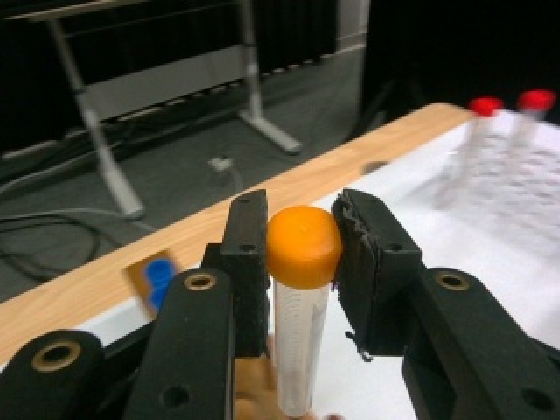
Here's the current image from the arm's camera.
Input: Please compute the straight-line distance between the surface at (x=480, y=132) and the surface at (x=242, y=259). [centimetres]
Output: Estimated: 36.6 cm.
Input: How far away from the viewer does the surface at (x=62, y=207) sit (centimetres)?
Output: Looks like 150.2 cm.
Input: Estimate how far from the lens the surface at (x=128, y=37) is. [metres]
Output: 1.690 m from the camera.
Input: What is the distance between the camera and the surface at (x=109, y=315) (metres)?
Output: The camera is 0.344 m from the surface at (x=109, y=315).
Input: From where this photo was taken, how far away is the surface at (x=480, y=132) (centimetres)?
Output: 36.9 cm, roughly.
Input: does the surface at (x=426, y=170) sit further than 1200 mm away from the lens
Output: no
